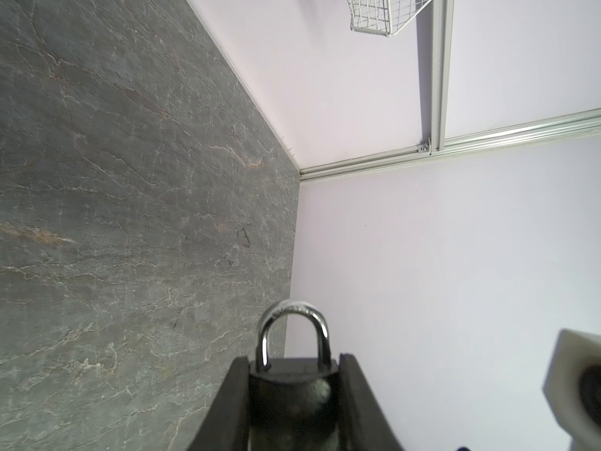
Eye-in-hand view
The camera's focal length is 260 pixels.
- Tell me if the spot at pixel x=495, y=218 is beyond 0.3 m from the camera. Yes or no?
- yes
- Tell me if the padlock located at x=292, y=401 is beyond 0.17 m from the camera. Yes or no?
- no
- Tell me if the spot at pixel x=390, y=40 is beyond 0.89 m from the camera. Yes or no?
- no
- Tell me if the spot at pixel x=3, y=262 is beyond 0.09 m from the camera. Yes or no?
- yes
